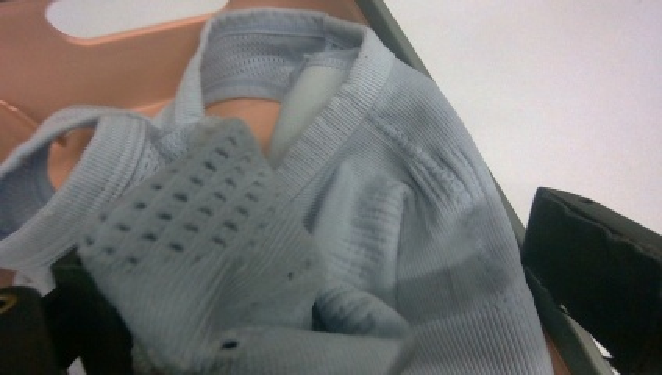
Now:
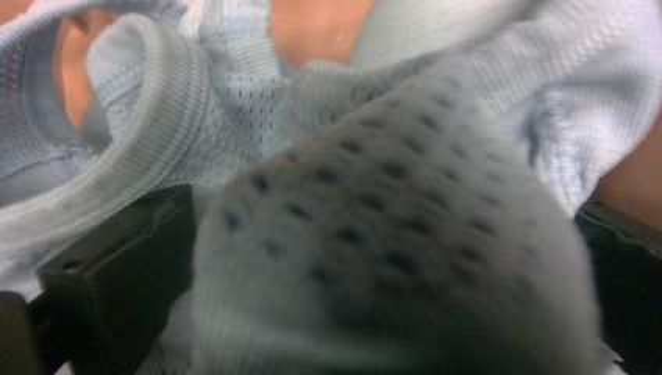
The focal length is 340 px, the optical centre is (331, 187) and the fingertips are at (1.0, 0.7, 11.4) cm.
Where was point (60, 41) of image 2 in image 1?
[48, 154]
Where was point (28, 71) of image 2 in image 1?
[34, 173]
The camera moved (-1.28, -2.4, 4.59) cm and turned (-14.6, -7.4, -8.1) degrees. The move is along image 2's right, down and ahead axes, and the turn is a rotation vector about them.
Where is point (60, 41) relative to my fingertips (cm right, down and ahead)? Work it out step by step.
In image 1: (48, 154)
Lens distortion: small
Without the rotation = (48, 154) rotated by (14.6, 7.4, 8.1) degrees = (112, 33)
Disparity in x = 112 - 60 = 52 px
Pixels from centre = 112 - 331 = -219 px
Depth = (focal length · move right - pixels from centre · move ahead) / disparity = (340 · (-1.28) - (-219) · 4.59) / 52 = (-435.2 - (-1005.21)) / 52 = 570.01 / 52 = 11.0 cm
Right of the camera = (x - centre x) · depth / focal length = (60 - 331) · 11.0 / 340 = -8.8 cm
Down from the camera = (y - centre y) · depth / focal length = (41 - 187) · 11.0 / 340 = -4.7 cm
Offset = (right, down, depth) - fingertips = (-8.8, -4.7, 11.0) - (1.0, 0.7, 11.4) = (-9.8, -5.4, -0.4) cm
Between the fingers? no
